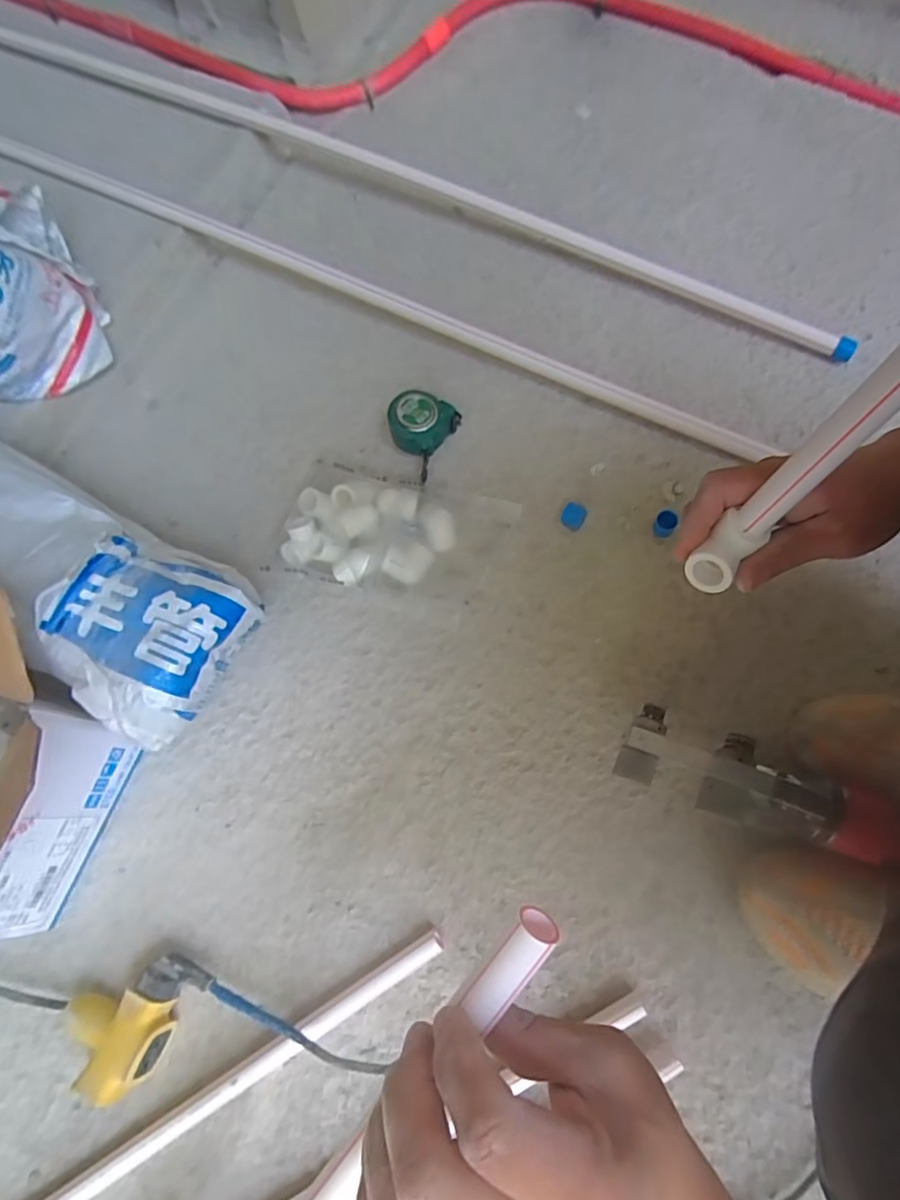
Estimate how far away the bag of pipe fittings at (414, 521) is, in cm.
59.8
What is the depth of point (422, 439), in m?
0.604
